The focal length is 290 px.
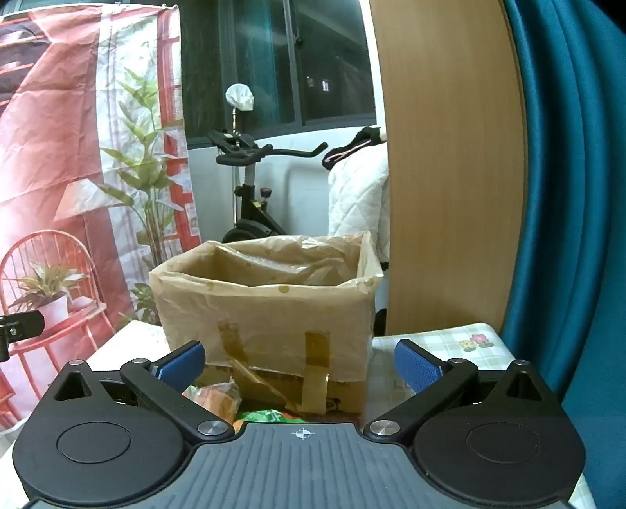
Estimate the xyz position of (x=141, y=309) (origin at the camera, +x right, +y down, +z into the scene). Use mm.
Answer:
(-682, 154, 1107)

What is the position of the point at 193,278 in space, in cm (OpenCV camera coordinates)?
(-13.6, 0.7, 35.2)

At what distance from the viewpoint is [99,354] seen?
0.585 metres

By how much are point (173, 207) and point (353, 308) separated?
109.1 cm

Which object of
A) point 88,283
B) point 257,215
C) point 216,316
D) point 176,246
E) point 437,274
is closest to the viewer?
point 216,316

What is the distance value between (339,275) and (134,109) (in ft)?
3.487

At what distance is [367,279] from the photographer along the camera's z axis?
30.8 centimetres

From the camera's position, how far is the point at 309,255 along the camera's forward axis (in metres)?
0.507

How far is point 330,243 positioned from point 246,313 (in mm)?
217

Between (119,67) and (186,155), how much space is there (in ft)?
1.718

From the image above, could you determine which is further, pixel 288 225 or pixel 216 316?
pixel 288 225

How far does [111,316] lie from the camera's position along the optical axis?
992mm

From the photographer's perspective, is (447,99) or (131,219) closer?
(447,99)

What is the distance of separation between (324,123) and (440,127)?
3.497 ft

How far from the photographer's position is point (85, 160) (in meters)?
0.790

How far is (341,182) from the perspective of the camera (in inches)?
36.16

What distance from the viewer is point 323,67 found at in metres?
1.363

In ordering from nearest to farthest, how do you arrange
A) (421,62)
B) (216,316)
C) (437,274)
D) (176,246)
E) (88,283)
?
(216,316) < (421,62) < (437,274) < (88,283) < (176,246)

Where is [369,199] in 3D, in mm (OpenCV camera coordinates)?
(202, -215, 824)

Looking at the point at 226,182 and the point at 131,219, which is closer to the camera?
the point at 131,219

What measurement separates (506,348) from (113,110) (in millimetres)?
1437

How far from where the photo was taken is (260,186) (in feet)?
5.228

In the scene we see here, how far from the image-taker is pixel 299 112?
4.972ft
